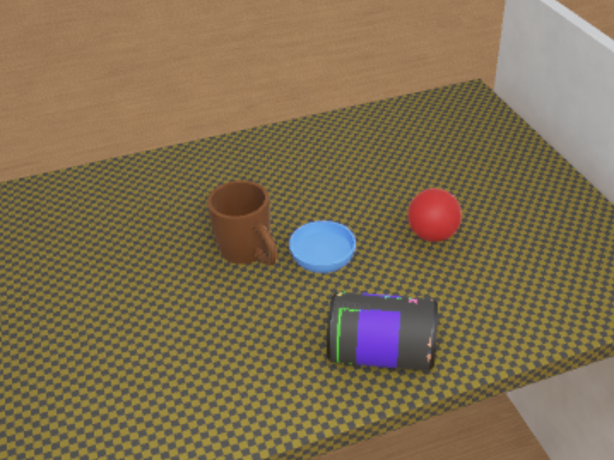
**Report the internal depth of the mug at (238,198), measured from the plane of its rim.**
7.5 cm

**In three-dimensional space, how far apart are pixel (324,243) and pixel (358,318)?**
20.2 cm

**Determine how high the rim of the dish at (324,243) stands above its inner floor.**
1.4 cm

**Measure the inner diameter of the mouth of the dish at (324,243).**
7.6 cm

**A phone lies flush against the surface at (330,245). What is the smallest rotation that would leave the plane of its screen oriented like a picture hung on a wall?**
90 degrees

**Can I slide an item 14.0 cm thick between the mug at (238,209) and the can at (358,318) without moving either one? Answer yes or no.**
no

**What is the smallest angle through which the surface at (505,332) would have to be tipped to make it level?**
0 degrees

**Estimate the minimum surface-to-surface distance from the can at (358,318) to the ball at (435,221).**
12.8 cm

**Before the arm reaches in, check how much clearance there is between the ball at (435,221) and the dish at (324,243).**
7.0 cm

